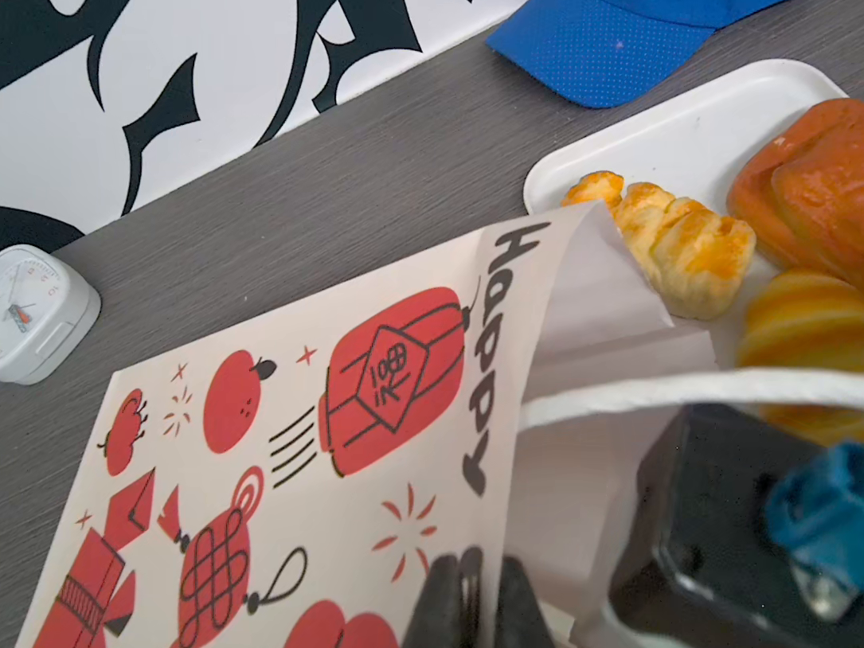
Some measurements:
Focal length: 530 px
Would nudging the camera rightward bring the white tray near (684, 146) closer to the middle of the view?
Yes
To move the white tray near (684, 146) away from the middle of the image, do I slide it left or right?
Right
